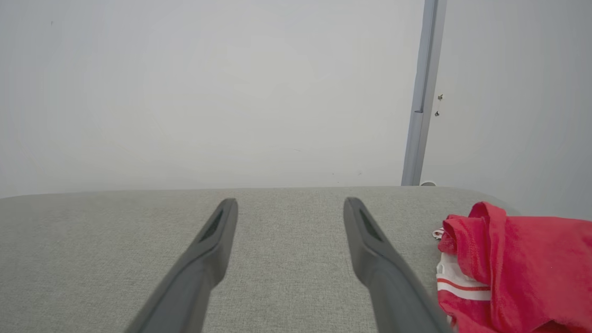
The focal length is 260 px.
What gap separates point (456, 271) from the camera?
0.858ft

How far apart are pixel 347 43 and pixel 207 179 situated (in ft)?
1.49

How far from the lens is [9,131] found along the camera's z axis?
59.9 centimetres

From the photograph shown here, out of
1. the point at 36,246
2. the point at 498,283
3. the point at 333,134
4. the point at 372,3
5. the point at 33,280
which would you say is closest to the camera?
the point at 498,283

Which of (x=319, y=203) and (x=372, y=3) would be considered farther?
(x=372, y=3)

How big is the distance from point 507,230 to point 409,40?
0.42m

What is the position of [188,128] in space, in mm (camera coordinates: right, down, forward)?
(-253, -89, 600)

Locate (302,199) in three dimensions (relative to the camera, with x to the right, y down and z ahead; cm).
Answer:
(1.1, 5.3, 42.5)

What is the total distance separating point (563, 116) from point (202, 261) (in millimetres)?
848

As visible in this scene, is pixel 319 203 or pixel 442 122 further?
pixel 442 122

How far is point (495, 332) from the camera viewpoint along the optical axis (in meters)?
0.21

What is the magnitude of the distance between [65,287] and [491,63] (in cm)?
81.4

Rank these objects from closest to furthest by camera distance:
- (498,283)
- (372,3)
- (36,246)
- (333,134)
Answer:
1. (498,283)
2. (36,246)
3. (372,3)
4. (333,134)

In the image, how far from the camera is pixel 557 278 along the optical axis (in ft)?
0.69

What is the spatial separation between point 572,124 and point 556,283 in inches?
24.83

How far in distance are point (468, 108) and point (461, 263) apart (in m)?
0.48

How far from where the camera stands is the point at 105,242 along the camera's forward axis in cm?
33.3

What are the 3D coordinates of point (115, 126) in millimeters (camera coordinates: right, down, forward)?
(-429, -96, 595)

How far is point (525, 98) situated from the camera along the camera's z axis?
0.59 m

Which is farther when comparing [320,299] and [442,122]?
[442,122]

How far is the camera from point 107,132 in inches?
23.67

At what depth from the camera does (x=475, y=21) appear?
530 mm

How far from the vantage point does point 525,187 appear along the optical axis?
0.68 m
